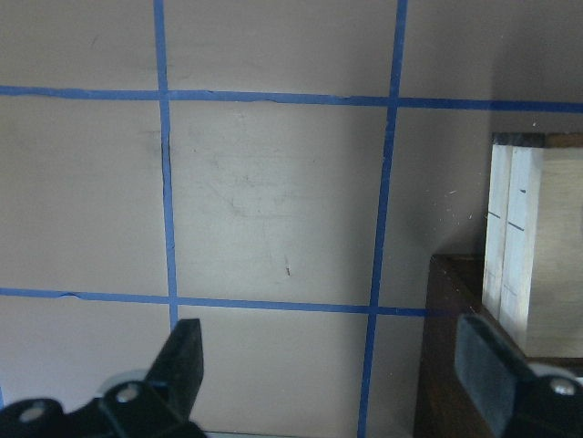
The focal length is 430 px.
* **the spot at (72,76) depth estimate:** 447 millimetres.
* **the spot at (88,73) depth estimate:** 445 millimetres.
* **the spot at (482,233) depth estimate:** 475 millimetres.
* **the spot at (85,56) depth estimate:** 441 millimetres.
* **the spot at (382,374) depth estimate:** 530 millimetres.
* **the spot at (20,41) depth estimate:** 439 millimetres.
